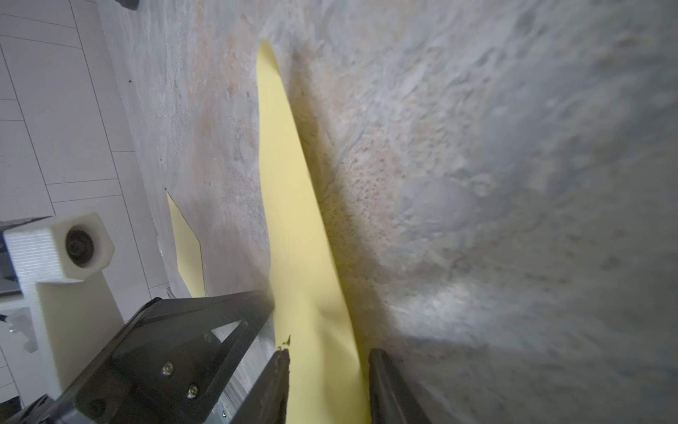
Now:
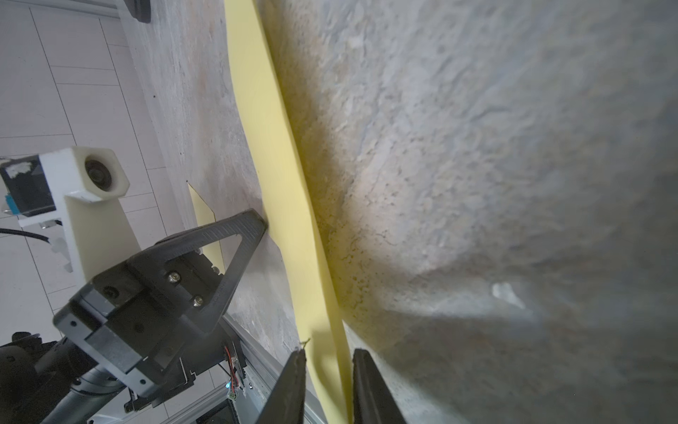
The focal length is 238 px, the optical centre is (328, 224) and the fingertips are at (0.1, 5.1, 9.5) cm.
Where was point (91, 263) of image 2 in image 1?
[66, 355]
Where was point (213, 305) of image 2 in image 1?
[209, 392]
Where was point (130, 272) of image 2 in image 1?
[117, 369]
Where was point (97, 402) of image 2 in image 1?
out of view
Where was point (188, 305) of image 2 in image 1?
[182, 398]
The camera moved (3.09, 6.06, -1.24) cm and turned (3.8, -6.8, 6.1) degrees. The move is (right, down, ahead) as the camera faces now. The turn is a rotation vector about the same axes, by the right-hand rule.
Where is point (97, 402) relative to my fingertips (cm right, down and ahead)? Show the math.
Same point in image 1: out of view, so can't triangulate
Estimated depth: about 17.1 cm
Right of the camera: about -16.7 cm
Down from the camera: about 11.9 cm
Offset = (right, down, depth) - fingertips = (-16.7, 11.9, 17.1) - (0.1, 5.1, 9.5) = (-16.8, 6.8, 7.6) cm
Between the fingers? no
